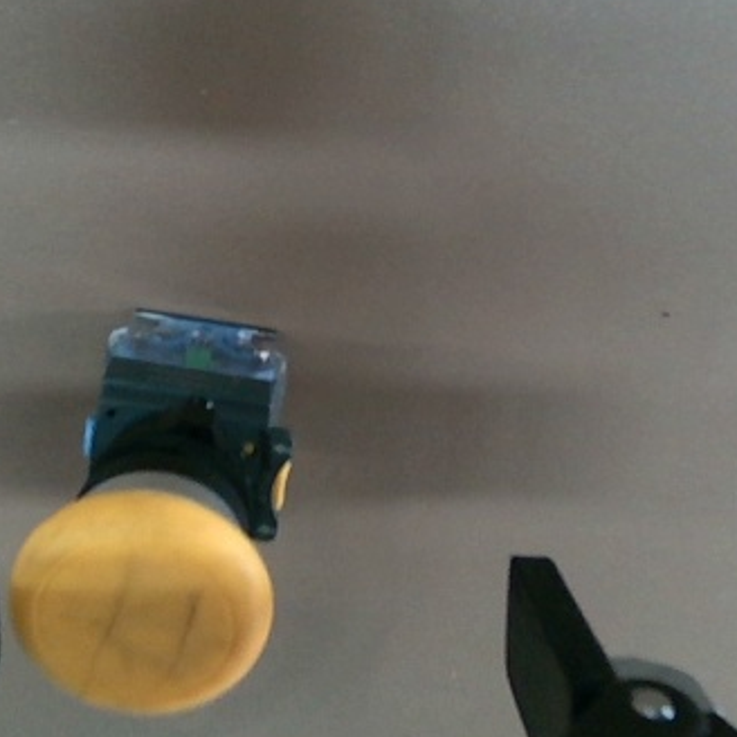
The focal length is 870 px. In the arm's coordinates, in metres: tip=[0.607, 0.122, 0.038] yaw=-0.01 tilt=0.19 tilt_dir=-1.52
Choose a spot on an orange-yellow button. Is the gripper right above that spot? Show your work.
Orange-yellow button: pixel (140, 603)
Where the gripper would land: (267, 462)
Error right in the picture ≈ -0.014 m
Error up in the picture ≈ 0.024 m (as if seen from straight overhead; perspective puts the point's pixel below the landing spot)
Picture right, in the arm's axes = (cos(yaw), sin(yaw)) = (cos(-0.01), sin(-0.01)) = (1.000, -0.010)
Picture up, in the arm's axes = (-sin(yaw), cos(yaw)) = (0.010, 1.000)
Move = error right × picture right + error up × picture up = -0.014 × (1.000, -0.010) + 0.024 × (0.010, 1.000) = (-0.014, 0.024) m
New position = tip + move = (0.607, 0.122) + (-0.014, 0.024) = (0.593, 0.146) m
Distance to move = √((-0.014)² + 0.024²) = 0.028 m
Lined up (within 0.02 m)? 0.028 ≥ 0.02, so no
